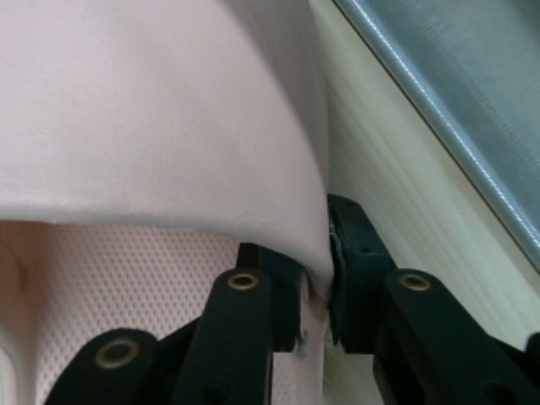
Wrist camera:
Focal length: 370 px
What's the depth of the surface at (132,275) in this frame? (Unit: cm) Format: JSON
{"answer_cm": 13.2}
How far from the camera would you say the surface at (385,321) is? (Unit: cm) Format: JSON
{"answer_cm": 7.0}
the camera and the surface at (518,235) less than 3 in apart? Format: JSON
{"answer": false}
